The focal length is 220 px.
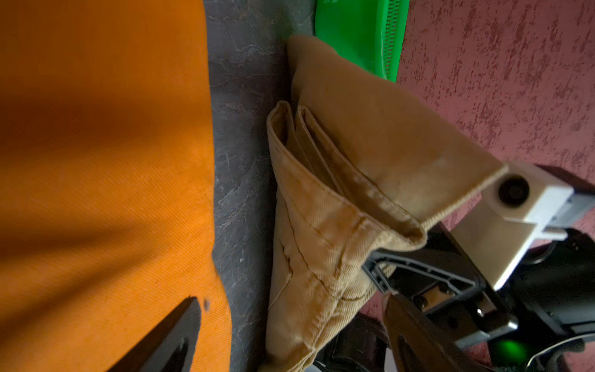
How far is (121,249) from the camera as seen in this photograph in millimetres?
94

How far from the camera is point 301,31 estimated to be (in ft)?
0.878

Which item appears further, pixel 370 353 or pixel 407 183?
pixel 370 353

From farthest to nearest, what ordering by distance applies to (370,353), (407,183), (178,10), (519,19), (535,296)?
(519,19)
(370,353)
(535,296)
(407,183)
(178,10)

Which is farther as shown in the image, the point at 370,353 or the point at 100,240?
the point at 370,353

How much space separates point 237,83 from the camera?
0.600 ft

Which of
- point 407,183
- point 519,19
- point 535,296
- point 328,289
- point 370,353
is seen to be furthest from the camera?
point 519,19

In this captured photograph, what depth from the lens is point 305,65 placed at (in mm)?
195

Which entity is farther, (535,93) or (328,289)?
(535,93)

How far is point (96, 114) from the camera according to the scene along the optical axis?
0.079 m

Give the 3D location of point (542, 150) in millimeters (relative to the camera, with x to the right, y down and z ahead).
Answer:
(486, -67, 436)

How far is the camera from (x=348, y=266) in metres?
0.145

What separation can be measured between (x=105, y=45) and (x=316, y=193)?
0.399 ft

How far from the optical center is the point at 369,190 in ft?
0.455

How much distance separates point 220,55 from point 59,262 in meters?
0.149

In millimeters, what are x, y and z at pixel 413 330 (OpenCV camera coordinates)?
(40, 47, 76)

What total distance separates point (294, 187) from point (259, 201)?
91 millimetres

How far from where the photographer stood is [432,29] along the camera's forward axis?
45.9 centimetres

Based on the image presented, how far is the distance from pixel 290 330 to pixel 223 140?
0.584 ft

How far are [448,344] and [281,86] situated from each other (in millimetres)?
243

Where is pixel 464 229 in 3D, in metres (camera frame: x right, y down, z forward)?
(0.143, 0.035, 0.188)

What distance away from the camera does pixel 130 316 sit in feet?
0.340

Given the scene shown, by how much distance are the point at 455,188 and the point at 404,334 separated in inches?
3.09
